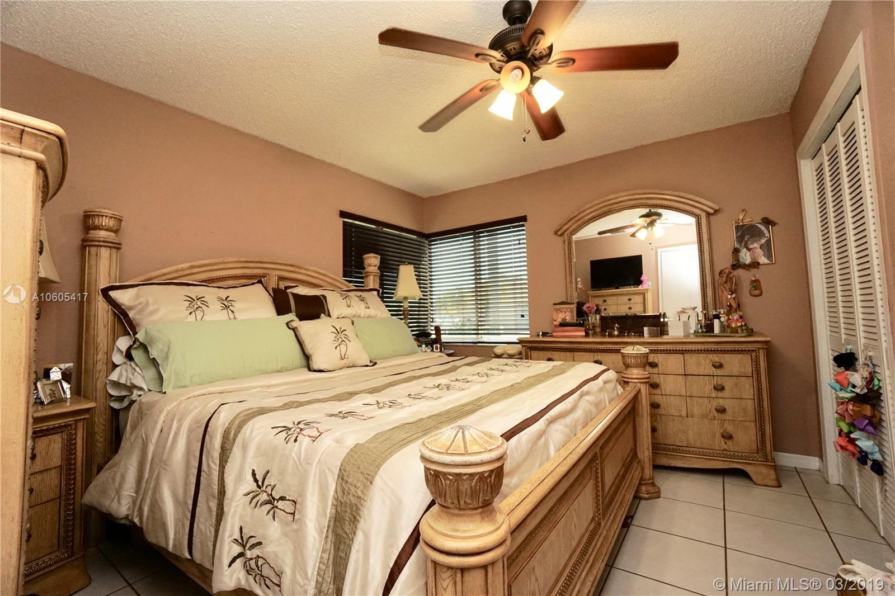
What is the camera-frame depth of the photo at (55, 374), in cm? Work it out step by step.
Opposite edges: (68, 363), (68, 399)
True size across the view ≈ 17.8 cm
Size in pixels = 399 − 363 = 36 px
Focal length ≈ 370 px
Depth = focal length × true size ÷ size in pixels = 370 × 17.8 ÷ 36 = 182.9 cm
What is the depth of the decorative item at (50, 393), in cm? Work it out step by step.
Opposite edges: (38, 392), (68, 392)
True size across the view ≈ 14.1 cm
Size in pixels = 68 − 38 = 30 px
Depth = focal length × true size ÷ size in pixels = 370 × 14.1 ÷ 30 = 173.9 cm
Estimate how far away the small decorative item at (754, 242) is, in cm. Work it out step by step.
Opposite edges: (759, 220), (759, 264)
True size across the view ≈ 32.4 cm
Size in pixels = 264 − 220 = 44 px
Depth = focal length × true size ÷ size in pixels = 370 × 32.4 ÷ 44 = 272.5 cm
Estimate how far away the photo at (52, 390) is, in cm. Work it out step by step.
Opposite edges: (37, 391), (66, 391)
True size across the view ≈ 13.4 cm
Size in pixels = 66 − 37 = 29 px
Depth = focal length × true size ÷ size in pixels = 370 × 13.4 ÷ 29 = 171.0 cm
